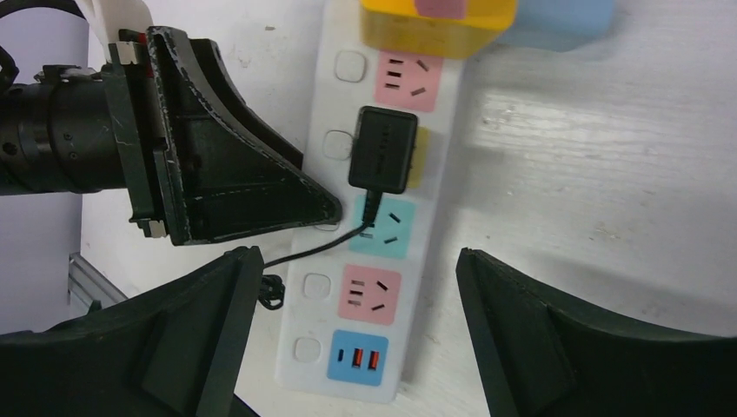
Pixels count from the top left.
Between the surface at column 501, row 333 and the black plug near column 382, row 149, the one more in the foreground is the surface at column 501, row 333.
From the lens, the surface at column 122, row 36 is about 0.16 m away.
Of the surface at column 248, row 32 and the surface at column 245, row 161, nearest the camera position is the surface at column 245, row 161.
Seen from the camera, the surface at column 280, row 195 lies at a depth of 0.20 m.
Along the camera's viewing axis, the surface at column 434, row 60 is 0.20 m out.
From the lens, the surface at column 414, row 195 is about 0.21 m away.
